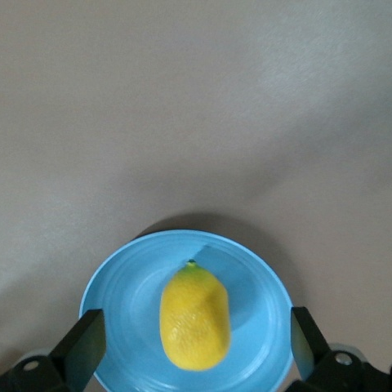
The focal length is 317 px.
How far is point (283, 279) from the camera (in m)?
0.297
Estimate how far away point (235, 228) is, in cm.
29.0
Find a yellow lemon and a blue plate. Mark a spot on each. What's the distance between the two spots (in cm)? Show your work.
Yellow lemon: pixel (194, 319), depth: about 24.2 cm
Blue plate: pixel (119, 310), depth: about 29.9 cm
Gap in the image plane: about 7.7 cm
Depth gap = 29.9 - 24.2 = 5.7 cm
Total distance = sqrt(gap in the image plane^2 + depth gap^2) = sqrt(7.7^2 + 5.7^2) = 9.6 cm
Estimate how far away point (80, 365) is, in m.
0.123
